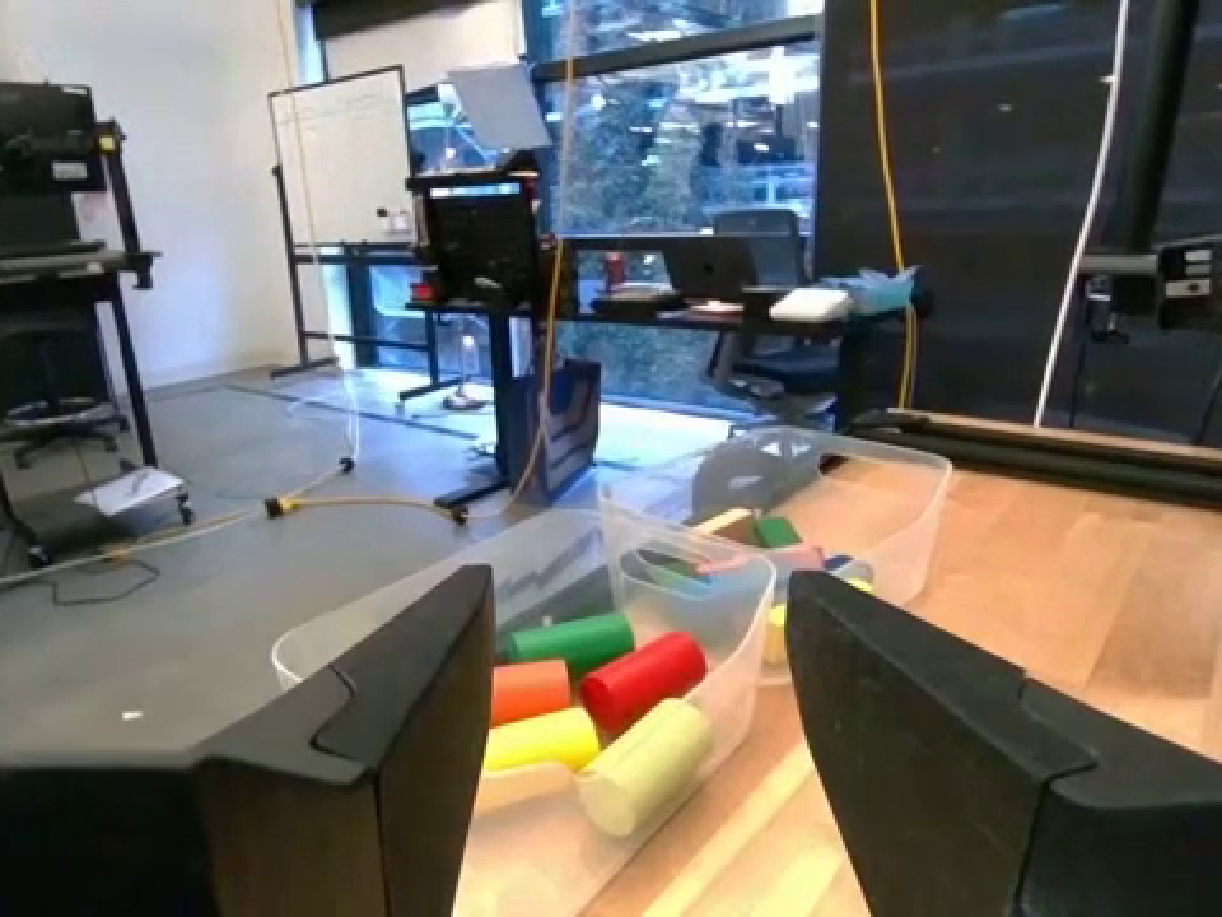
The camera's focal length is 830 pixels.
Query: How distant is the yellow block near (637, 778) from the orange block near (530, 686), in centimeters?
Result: 7.4 cm
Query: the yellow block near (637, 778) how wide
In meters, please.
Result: 0.033 m
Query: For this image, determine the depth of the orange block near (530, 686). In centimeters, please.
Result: 37.8 cm
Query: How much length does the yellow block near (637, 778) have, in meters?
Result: 0.065 m
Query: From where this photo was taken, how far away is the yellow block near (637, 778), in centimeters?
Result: 32.1 cm
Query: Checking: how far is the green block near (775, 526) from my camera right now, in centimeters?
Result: 57.8 cm
